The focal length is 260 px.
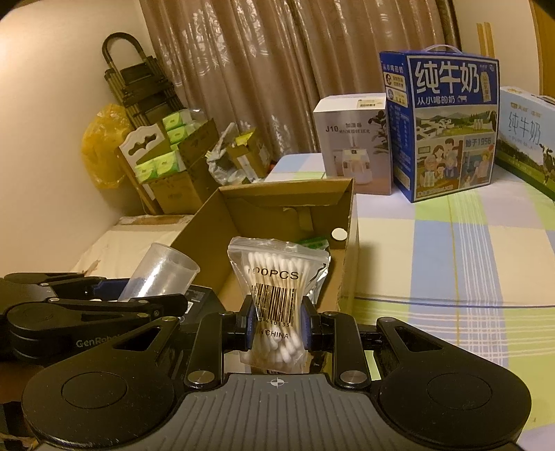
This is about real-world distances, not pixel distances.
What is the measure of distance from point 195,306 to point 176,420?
0.260 m

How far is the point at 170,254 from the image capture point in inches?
8.00

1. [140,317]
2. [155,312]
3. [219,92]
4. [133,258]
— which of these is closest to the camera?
[140,317]

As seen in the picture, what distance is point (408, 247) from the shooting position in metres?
0.375

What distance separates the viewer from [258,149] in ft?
3.630

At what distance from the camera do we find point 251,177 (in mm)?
1140

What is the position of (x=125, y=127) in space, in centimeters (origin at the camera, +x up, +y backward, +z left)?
(62.6, -116.2, 84.1)

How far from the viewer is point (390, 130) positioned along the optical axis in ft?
1.429

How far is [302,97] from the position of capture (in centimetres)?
135.6

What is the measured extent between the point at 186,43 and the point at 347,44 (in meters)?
1.049

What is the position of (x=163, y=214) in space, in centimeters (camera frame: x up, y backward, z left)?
(14.5, -132.4, 62.2)

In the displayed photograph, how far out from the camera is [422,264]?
343 millimetres

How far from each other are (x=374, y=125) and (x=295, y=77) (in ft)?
3.811

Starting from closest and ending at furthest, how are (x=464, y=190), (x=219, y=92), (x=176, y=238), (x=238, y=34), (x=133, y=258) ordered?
(x=176, y=238) < (x=464, y=190) < (x=133, y=258) < (x=238, y=34) < (x=219, y=92)

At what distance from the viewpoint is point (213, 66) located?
1.373 m

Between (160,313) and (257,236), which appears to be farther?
(257,236)

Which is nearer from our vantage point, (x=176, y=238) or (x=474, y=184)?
(x=176, y=238)

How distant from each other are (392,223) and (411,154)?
12.6 centimetres

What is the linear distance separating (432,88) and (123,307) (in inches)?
18.61

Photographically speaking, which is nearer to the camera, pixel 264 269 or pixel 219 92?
pixel 264 269

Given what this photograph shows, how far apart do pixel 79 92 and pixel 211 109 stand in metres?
0.929

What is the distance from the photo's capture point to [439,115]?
33.3cm

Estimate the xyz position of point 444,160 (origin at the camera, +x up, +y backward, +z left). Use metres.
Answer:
(0.148, -0.387, -0.306)
